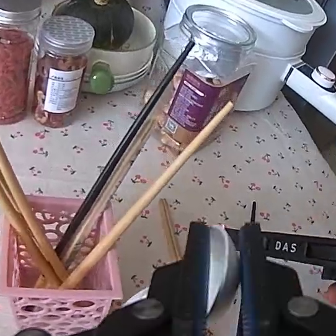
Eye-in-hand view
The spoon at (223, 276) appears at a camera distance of 11 centimetres.
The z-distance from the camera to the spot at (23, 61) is 37 centimetres.
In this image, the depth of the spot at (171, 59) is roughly 42 centimetres.
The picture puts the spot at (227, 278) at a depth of 11 centimetres.
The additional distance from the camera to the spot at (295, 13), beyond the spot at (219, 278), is 35 centimetres.
